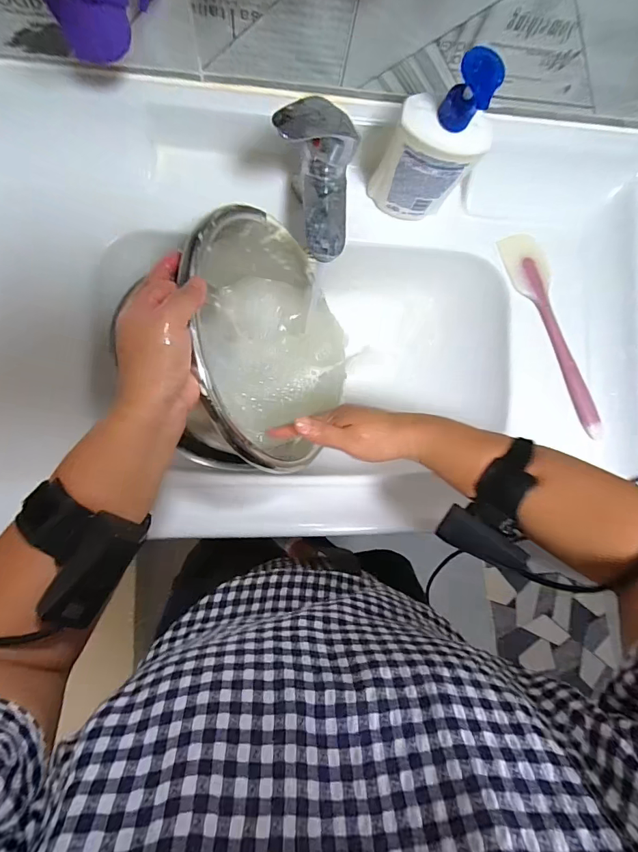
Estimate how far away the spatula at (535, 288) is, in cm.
53.8
